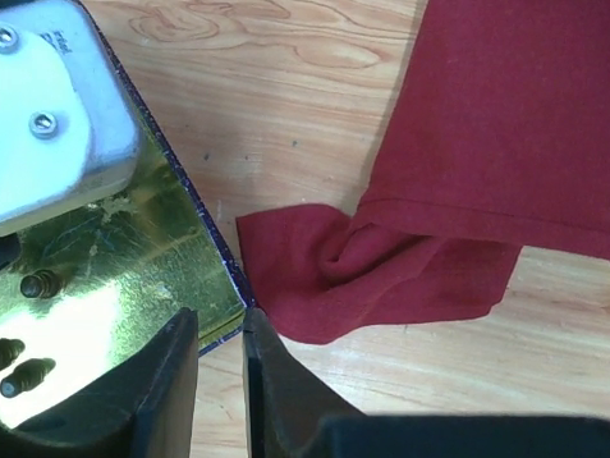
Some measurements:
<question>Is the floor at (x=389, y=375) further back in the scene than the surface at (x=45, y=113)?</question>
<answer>Yes</answer>
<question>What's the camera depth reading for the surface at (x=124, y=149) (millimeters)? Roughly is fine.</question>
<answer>It's 116 millimeters away.</answer>
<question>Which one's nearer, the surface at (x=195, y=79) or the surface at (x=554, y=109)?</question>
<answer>The surface at (x=554, y=109) is closest.</answer>
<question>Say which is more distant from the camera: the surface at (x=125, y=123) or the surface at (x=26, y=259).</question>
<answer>My answer is the surface at (x=26, y=259).</answer>
